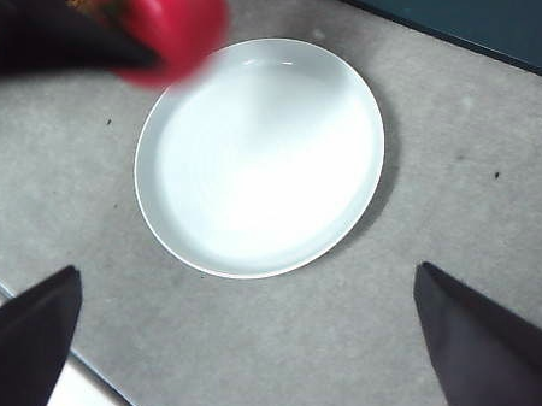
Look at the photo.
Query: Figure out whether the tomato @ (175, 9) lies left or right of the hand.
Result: Left.
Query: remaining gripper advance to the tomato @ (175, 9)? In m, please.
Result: 0.139 meters.
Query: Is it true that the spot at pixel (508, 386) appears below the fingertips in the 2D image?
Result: Yes.
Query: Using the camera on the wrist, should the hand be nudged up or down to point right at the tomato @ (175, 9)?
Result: Up.
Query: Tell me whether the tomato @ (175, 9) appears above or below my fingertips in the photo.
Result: Above.
